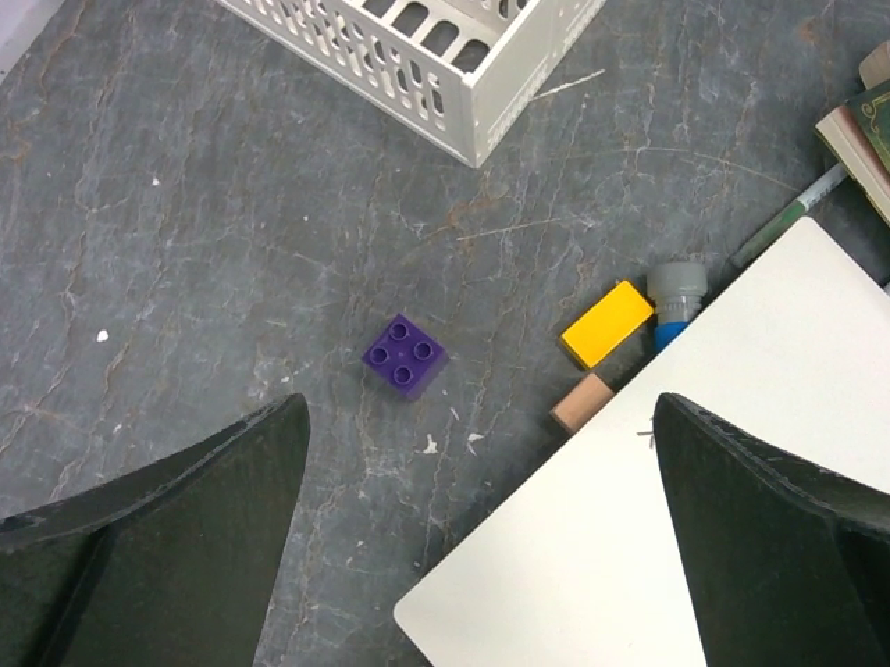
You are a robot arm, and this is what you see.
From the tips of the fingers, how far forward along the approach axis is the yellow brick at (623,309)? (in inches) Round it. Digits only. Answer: 6
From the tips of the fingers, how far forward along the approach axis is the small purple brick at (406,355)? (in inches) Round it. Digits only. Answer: 4
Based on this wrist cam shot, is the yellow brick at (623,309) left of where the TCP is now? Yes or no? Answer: No
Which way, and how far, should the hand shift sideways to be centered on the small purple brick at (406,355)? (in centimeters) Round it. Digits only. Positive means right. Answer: -4
